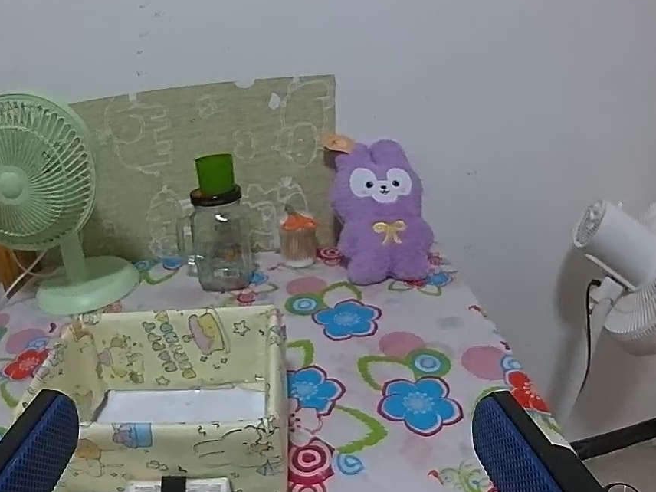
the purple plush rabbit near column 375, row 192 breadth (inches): 4.7
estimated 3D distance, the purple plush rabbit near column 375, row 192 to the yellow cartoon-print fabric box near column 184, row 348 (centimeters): 36.7
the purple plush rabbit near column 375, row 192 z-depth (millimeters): 657
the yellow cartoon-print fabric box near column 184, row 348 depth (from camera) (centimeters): 43.2
